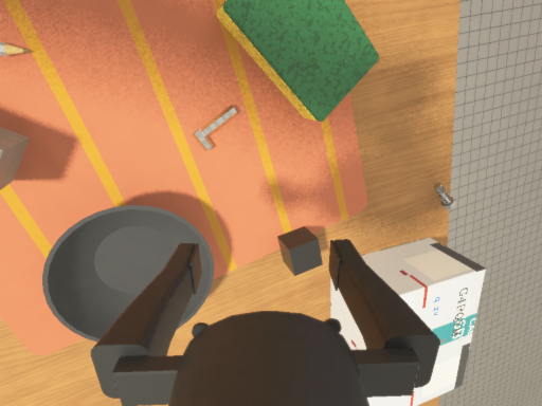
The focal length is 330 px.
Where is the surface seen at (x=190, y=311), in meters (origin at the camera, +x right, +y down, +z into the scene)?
(-0.064, 0.086, 0.261)

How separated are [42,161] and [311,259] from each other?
0.215 m

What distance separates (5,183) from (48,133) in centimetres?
4.0

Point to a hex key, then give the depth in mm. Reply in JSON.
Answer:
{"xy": [212, 127], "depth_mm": 243}

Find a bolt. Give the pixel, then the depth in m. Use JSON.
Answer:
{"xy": [445, 197], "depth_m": 0.348}

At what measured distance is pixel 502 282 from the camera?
1.584m

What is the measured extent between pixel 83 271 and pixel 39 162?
0.271ft

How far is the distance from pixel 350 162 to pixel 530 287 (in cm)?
192.4

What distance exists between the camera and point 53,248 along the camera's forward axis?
209 millimetres

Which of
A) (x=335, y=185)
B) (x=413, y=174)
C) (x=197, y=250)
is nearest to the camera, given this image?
(x=197, y=250)

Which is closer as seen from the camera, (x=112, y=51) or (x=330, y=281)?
(x=112, y=51)

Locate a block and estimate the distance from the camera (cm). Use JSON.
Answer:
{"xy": [300, 251], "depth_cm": 28.1}

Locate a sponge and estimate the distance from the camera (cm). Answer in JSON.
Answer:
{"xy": [303, 48], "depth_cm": 22.5}

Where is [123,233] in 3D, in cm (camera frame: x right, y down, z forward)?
(-11.2, 2.3, 24.9)

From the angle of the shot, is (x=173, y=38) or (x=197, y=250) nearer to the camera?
(x=197, y=250)

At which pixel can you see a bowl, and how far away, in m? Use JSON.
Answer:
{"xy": [116, 265], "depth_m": 0.256}

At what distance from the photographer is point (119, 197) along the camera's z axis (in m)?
0.244

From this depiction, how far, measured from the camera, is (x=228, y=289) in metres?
0.305

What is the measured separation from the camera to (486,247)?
1.455 meters

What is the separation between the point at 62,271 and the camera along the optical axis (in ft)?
0.747

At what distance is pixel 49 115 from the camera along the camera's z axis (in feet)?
0.698

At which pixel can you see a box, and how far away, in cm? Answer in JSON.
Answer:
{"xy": [434, 298], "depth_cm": 29.8}

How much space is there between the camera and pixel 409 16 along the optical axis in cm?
27.8
